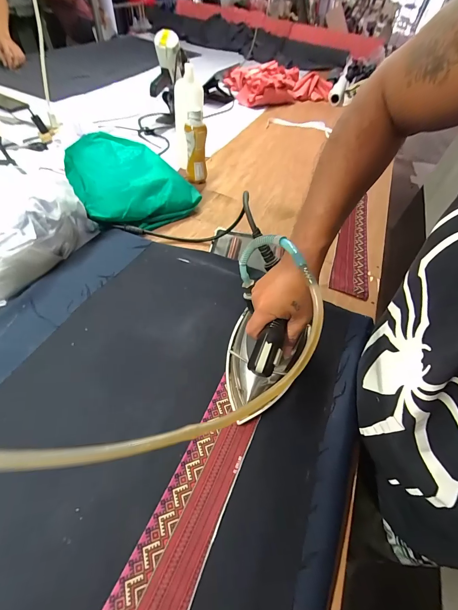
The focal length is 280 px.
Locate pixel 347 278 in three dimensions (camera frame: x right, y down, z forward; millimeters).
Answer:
(265, -59, 617)

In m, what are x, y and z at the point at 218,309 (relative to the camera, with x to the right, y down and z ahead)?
(-0.020, 0.011, 0.540)

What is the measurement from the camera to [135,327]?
20.06 inches

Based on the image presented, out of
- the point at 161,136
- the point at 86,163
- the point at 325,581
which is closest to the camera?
the point at 325,581

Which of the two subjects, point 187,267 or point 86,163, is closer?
point 187,267

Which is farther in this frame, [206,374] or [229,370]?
[206,374]

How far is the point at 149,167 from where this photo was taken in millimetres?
712

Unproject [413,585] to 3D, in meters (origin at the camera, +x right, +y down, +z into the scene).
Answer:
(0.391, 0.596, 0.563)

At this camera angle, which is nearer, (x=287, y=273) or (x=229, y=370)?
(x=287, y=273)

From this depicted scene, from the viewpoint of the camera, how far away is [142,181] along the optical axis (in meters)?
0.666

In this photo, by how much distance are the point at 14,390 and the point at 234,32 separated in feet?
8.194

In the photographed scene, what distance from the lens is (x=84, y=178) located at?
2.233 feet

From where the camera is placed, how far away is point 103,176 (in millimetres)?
662

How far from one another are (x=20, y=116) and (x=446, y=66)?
1.214 metres

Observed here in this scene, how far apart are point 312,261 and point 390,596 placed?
73.7 cm

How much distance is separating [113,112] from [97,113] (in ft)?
0.260

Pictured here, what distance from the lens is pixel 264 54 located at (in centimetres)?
187.7

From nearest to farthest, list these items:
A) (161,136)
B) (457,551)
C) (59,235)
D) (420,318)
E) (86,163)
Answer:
(420,318), (457,551), (59,235), (86,163), (161,136)

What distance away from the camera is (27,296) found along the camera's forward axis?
1.666 feet

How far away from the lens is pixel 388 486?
0.379 meters

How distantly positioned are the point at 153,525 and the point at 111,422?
0.582 feet

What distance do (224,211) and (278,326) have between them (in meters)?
0.505

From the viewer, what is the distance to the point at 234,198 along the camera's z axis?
2.612ft
